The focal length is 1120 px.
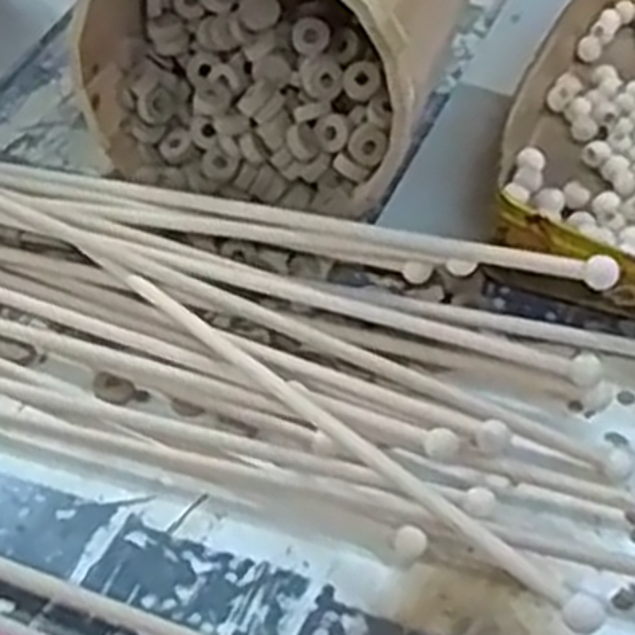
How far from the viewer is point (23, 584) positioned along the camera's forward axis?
1.959ft

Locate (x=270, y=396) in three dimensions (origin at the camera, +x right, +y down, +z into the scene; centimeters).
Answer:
(-2.8, 4.7, 66.5)

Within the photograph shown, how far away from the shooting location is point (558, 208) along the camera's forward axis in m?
0.77

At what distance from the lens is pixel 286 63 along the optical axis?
0.76 m

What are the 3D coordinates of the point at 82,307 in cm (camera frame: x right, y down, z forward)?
(-15.3, -0.6, 71.8)

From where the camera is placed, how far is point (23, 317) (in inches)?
28.48

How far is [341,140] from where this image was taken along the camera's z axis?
0.75 meters

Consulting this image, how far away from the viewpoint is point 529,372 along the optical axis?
2.218 ft

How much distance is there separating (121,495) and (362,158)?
276 millimetres

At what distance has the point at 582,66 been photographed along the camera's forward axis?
893 mm

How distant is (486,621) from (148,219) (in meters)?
0.33

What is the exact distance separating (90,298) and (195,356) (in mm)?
86

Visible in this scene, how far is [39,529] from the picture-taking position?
0.62m

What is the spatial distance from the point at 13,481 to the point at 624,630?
34.7 cm

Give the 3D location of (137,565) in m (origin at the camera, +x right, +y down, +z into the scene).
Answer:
(-0.099, 0.136, 0.607)

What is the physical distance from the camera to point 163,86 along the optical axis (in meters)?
0.78

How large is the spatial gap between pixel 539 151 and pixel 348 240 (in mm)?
182

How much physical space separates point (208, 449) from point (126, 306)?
0.390 feet
